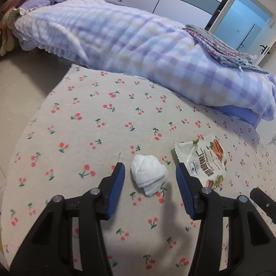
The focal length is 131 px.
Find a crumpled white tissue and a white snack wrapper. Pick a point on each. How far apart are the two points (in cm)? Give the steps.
Crumpled white tissue: at (148, 174), depth ~ 12.0 cm
White snack wrapper: at (206, 163), depth ~ 15.6 cm
Gap across the image ~ 7.5 cm
Depth gap = 15.6 - 12.0 = 3.6 cm
Distance = sqrt(gap across the image**2 + depth gap**2) = sqrt(7.5**2 + 3.6**2) = 8.3 cm
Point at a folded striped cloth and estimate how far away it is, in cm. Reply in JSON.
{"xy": [219, 49], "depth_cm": 21.7}
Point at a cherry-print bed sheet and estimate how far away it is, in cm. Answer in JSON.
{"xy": [87, 127], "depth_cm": 14.6}
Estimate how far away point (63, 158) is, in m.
0.116
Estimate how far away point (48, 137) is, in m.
0.123
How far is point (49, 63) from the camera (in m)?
0.593
